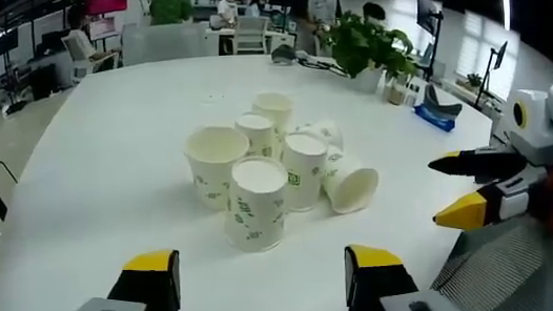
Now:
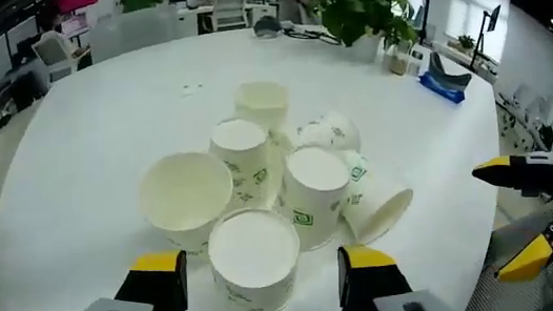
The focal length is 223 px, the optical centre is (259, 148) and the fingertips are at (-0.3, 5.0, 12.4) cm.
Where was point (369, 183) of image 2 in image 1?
[342, 163]
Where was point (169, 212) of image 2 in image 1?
[204, 155]
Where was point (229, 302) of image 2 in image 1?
[235, 224]
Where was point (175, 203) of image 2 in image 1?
[208, 151]
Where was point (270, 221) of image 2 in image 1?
[271, 167]
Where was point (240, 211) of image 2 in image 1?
[251, 158]
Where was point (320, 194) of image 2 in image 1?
[304, 158]
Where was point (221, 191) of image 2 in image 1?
[239, 148]
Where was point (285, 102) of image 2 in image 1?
[289, 108]
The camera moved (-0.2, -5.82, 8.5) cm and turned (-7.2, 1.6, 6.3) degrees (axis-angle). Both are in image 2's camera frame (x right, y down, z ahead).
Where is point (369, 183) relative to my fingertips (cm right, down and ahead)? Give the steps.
In image 1: (342, 163)
Lens distortion: significant, but it mostly cancels in the depth
Corrected for the turn = (342, 163) rotated by (7.2, -1.6, -6.3) degrees = (335, 126)
Disparity in y = 126 - 183 = -57 px
Pixels from centre = 126 - 148 = -22 px
Depth = (focal length * move down - pixels from centre * move ahead) / disparity = (223 * (-5.82) - (-22) * 8.5) / (-57) = (-1297.86 - (-187)) / (-57) = -1110.86 / (-57) = 19.5 cm
Right of the camera ~ 10.6 cm
Down from the camera ~ 3.3 cm
From the fingertips = (right, down, depth) - fingertips = (10.6, 3.3, 19.5) - (-0.3, 5.0, 12.4) = (10.9, -1.7, 7.1) cm
Would closing now pinch that exact spot? no
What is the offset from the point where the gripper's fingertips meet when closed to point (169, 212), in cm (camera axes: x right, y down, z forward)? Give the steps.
In image 1: (204, 155)
Lens distortion: small
Corrected for the turn = (204, 155) rotated by (7.2, -1.6, -6.3) degrees = (197, 133)
Disparity in y = 133 - 212 = -79 px
Pixels from centre = 133 - 148 = -15 px
Depth = (focal length * move down - pixels from centre * move ahead) / disparity = (223 * (-5.82) - (-15) * 8.5) / (-79) = (-1297.86 - (-127.5)) / (-79) = -1170.36 / (-79) = 14.8 cm
Right of the camera ~ -6.5 cm
Down from the camera ~ 4.7 cm
From the fingertips = (right, down, depth) - fingertips = (-6.5, 4.7, 14.8) - (-0.3, 5.0, 12.4) = (-6.2, -0.3, 2.4) cm
Would closing now pinch that exact spot? no
